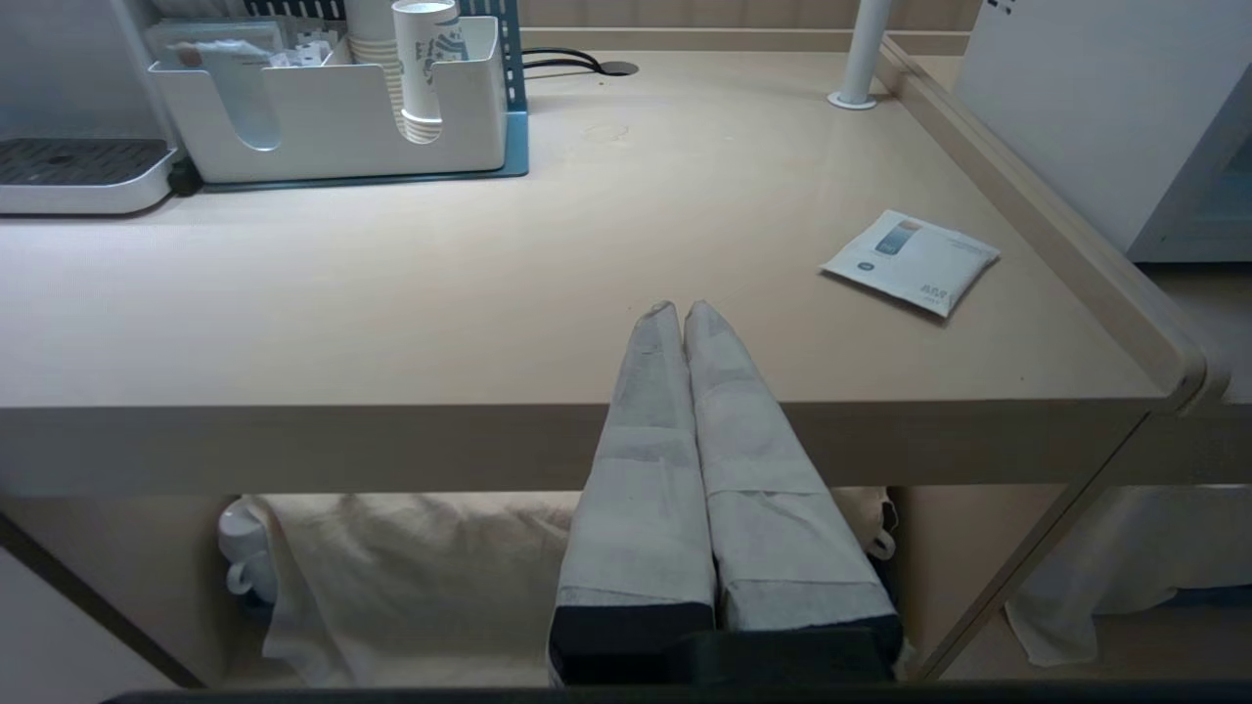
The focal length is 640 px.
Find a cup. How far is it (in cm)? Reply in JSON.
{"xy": [445, 50], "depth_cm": 53.7}
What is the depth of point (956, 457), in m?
0.429
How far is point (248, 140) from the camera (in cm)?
55.5
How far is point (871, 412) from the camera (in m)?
0.393
